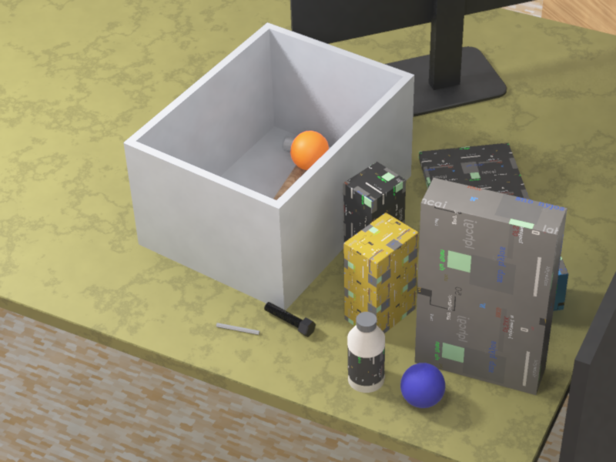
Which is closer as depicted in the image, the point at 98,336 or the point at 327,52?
the point at 98,336

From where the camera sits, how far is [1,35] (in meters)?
2.805

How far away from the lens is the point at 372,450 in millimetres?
3000

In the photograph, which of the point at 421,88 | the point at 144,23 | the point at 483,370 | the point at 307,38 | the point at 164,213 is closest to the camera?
the point at 483,370

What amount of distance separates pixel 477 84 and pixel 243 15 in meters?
0.532

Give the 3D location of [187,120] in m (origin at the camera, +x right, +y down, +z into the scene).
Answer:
(-0.201, -0.185, 2.288)

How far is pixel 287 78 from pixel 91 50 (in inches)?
20.01

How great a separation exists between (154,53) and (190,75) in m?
0.111

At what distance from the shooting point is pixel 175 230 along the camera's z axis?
7.338ft

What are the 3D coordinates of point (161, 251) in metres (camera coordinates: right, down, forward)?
(-0.246, 0.034, 2.297)

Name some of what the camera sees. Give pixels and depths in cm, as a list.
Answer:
- bottle (366, 354): 200.9 cm
- bolt (292, 319): 215.9 cm

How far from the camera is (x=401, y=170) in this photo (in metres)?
2.394

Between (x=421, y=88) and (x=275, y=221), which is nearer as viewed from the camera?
(x=275, y=221)

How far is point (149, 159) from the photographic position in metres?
2.163

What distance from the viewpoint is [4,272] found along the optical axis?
2.282m

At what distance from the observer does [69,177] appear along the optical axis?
8.072ft

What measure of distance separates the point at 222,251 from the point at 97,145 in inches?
17.92

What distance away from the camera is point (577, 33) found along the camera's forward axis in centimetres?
275.6
